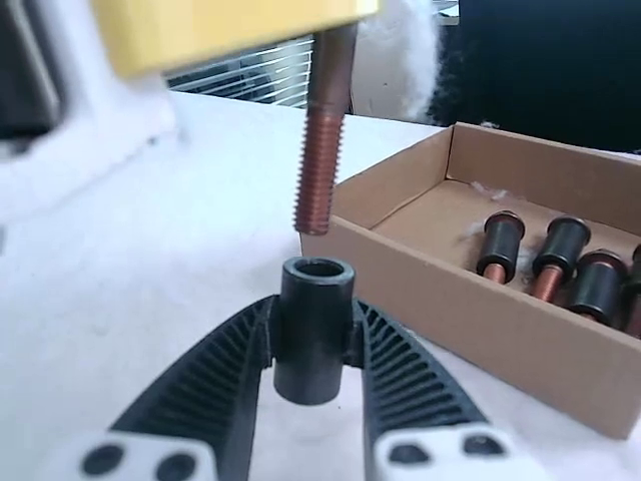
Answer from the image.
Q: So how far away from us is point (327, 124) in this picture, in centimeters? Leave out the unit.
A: 9.8
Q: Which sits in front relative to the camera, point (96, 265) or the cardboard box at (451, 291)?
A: cardboard box at (451, 291)
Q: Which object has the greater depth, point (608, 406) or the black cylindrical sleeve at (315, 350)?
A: point (608, 406)
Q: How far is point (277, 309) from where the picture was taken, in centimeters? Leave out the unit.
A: 12.6
